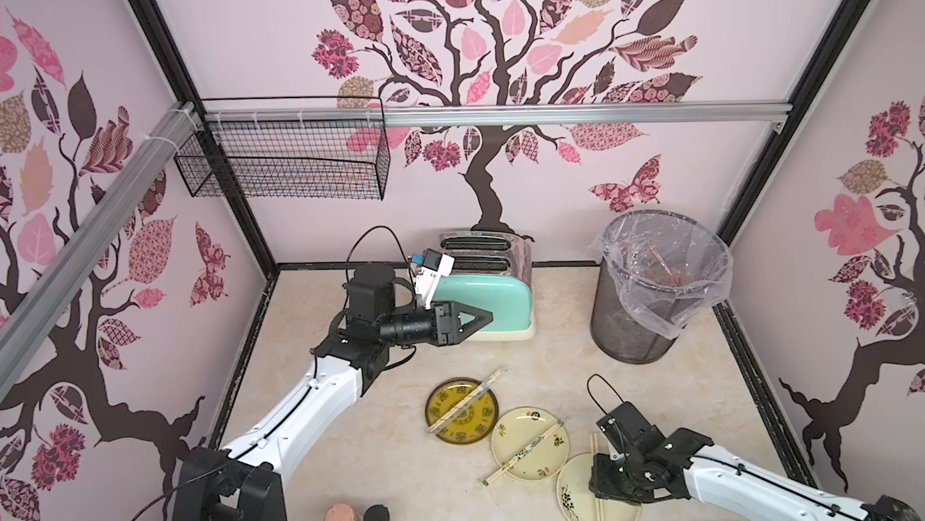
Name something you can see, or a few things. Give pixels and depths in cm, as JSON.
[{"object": "pink lid spice jar", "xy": [341, 519], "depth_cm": 72.9}, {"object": "yellow patterned plate", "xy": [475, 424], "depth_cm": 95.0}]
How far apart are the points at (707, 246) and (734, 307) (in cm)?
37.0
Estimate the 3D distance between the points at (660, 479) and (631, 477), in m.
0.101
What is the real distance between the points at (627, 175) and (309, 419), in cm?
91.1
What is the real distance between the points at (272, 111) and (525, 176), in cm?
55.6
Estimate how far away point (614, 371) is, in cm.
103.8
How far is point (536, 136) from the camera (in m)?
1.016
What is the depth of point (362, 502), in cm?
85.3
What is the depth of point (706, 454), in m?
0.594
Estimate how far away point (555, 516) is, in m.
0.836
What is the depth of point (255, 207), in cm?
111.7
